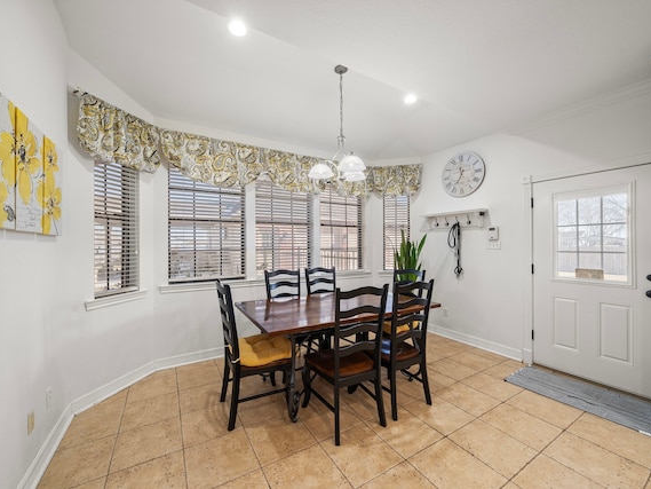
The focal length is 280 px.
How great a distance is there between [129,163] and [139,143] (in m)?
0.24

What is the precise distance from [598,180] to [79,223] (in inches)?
179

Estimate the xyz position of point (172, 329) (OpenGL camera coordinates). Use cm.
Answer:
(-168, -93, -302)

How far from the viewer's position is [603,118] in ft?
8.64

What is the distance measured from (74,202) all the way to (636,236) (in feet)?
15.3

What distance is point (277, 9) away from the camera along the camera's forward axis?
1604 mm

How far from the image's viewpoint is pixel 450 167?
3951mm

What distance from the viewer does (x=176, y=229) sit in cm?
312

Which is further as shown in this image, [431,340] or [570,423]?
[431,340]

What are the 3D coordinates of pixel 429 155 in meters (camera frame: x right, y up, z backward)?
(1.55, 1.33, -4.23)

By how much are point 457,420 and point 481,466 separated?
432 mm

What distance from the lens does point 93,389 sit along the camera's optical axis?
229 centimetres

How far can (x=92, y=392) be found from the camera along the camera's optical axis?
7.47 feet

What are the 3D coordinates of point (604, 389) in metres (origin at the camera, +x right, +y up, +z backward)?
(2.52, -1.31, -2.61)

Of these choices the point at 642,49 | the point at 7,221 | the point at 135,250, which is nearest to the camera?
the point at 7,221

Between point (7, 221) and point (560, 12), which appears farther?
point (560, 12)

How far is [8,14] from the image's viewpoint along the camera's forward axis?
1356 millimetres

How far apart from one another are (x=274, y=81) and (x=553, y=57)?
7.36 feet

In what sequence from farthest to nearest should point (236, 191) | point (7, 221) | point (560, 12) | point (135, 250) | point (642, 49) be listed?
point (236, 191) → point (135, 250) → point (642, 49) → point (560, 12) → point (7, 221)

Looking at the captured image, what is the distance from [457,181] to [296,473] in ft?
12.1

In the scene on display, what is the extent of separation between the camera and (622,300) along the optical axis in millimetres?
2558

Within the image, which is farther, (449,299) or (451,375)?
(449,299)

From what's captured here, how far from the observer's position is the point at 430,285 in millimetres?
2202
